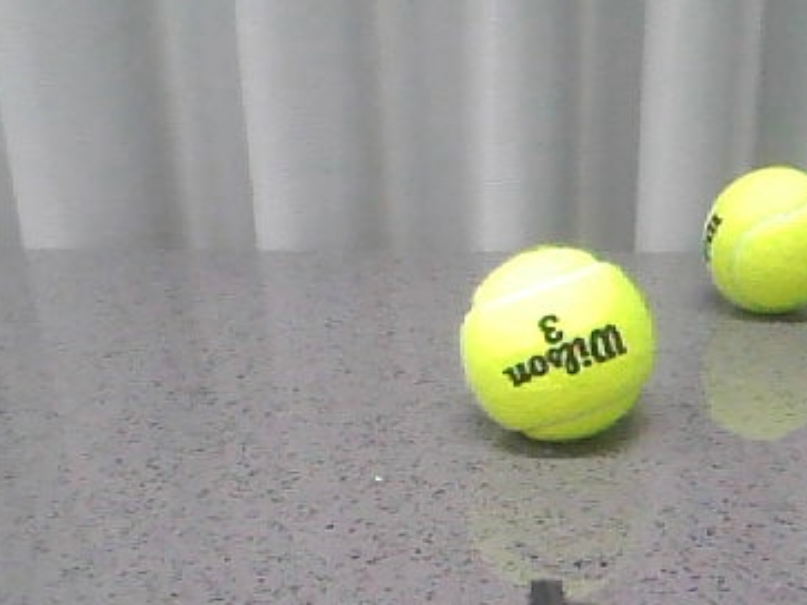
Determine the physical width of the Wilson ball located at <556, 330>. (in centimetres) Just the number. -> 6.6
